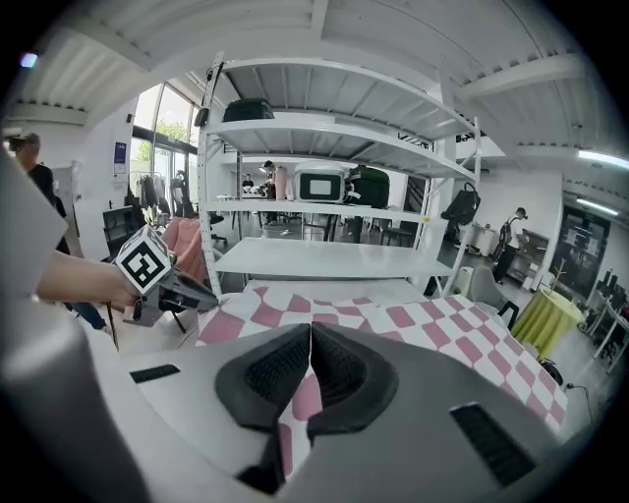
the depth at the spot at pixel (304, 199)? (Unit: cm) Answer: 82.3
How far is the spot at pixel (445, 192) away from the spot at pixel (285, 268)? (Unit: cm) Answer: 178.8
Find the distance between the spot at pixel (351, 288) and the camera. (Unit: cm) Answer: 152.1
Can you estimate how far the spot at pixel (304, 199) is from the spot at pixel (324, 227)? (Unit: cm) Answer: 108.0
